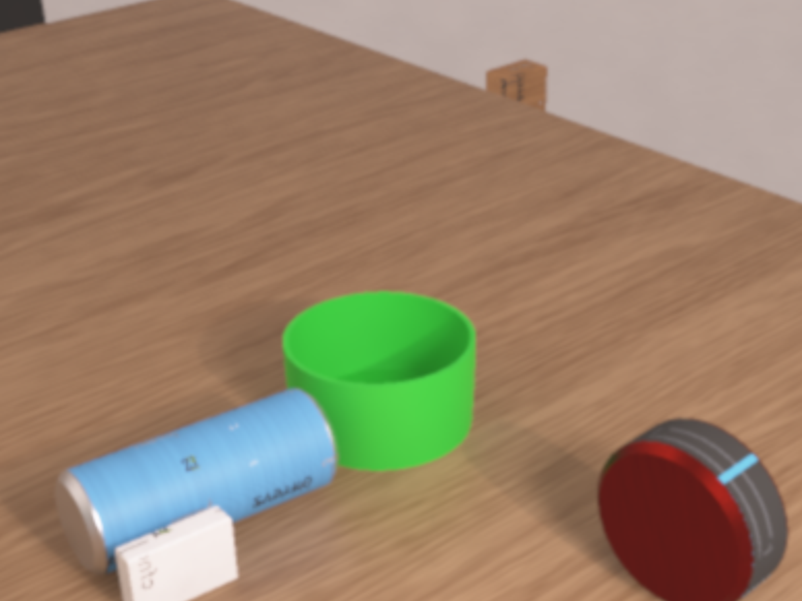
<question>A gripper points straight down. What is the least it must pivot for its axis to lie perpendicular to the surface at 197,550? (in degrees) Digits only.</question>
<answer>90</answer>
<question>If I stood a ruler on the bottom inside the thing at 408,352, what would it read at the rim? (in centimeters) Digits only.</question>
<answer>5</answer>
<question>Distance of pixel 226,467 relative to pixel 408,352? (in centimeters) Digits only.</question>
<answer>18</answer>
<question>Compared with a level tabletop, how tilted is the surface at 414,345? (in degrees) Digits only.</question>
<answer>88</answer>
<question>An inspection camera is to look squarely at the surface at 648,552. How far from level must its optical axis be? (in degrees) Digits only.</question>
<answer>0</answer>
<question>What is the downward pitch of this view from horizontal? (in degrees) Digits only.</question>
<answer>28</answer>
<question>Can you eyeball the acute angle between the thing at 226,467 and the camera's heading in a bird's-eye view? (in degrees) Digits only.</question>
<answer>56</answer>
